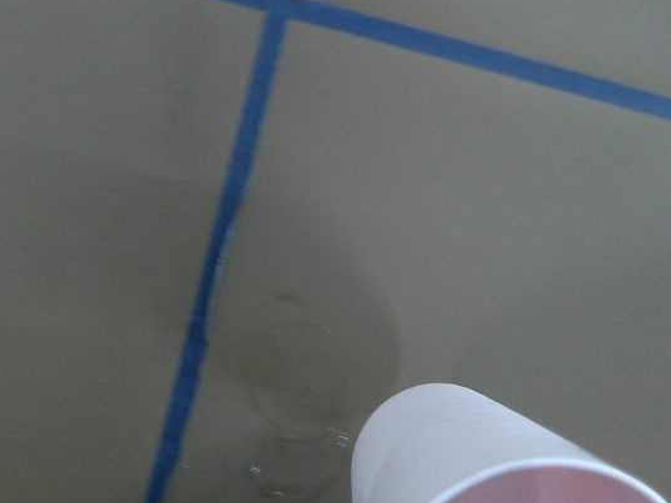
<question>What depth would a depth sensor at the camera report for the surface at (585, 411)?
(A) 0.13 metres (B) 0.06 metres (C) 0.27 metres</question>
<answer>C</answer>
<question>What depth would a depth sensor at the camera report for the surface at (343, 308)?
(A) 0.25 metres (B) 0.14 metres</question>
<answer>A</answer>
<question>What depth would a depth sensor at the camera report for the surface at (647, 71)?
(A) 0.27 metres (B) 0.58 metres</question>
<answer>A</answer>
<question>What depth would a depth sensor at the camera report for the surface at (640, 63)?
(A) 0.17 metres (B) 0.27 metres (C) 0.10 metres (D) 0.43 metres</question>
<answer>B</answer>
